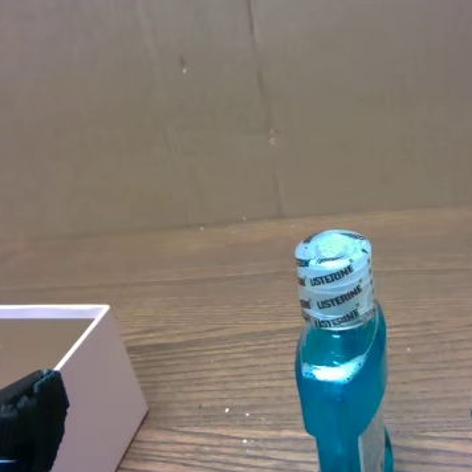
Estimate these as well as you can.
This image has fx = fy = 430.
How far must the end effector move forward until its tips are level with the bottle at (340,362) (inches)?
=> 2.1 in
For the bottle at (340,362), what's the left/right correction for the gripper (inches)?
=> right by 1.1 in
